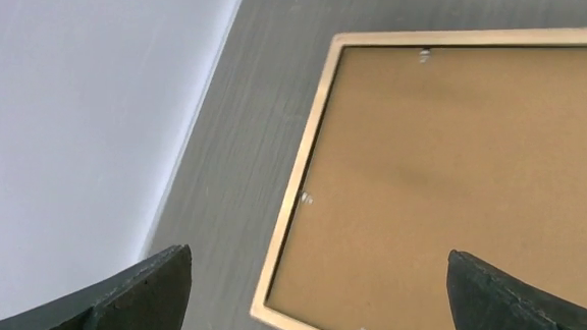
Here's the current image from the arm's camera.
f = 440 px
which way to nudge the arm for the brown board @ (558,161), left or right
right

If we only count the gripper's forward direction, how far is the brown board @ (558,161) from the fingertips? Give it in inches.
approx. 7.3in

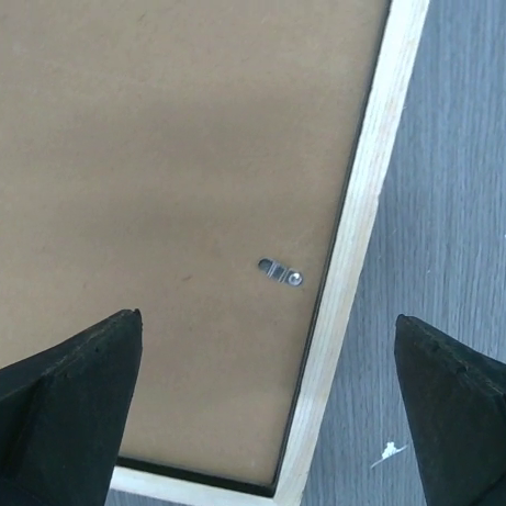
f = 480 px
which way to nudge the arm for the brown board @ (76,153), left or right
left

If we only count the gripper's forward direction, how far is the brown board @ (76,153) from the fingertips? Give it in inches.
approx. 3.8in

